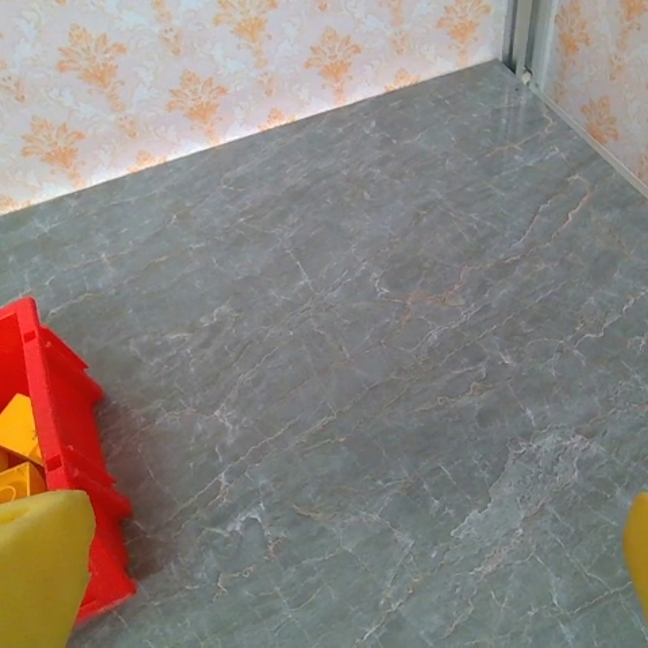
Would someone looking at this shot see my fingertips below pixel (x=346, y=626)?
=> No.
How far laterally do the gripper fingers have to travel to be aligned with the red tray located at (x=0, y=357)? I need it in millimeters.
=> Roughly 225 mm to the left.
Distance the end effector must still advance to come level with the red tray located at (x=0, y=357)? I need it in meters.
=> Around 0.216 m to go.
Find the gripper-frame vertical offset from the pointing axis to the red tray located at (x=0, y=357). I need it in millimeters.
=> It's 92 mm down.
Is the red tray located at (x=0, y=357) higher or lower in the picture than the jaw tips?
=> The red tray located at (x=0, y=357) is higher in the picture.
